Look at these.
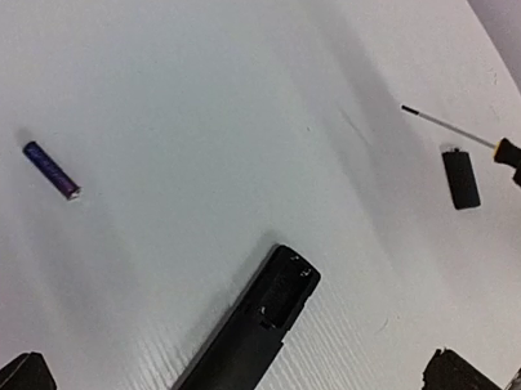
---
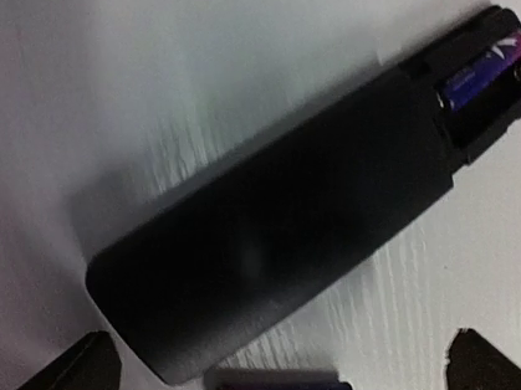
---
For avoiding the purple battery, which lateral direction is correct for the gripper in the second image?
left
